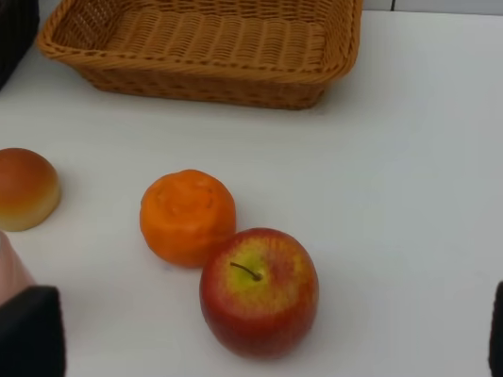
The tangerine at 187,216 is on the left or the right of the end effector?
Left, that's it.

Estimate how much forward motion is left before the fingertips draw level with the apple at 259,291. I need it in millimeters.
190 millimeters forward.

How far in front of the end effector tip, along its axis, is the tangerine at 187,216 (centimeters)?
About 25.7 centimeters.

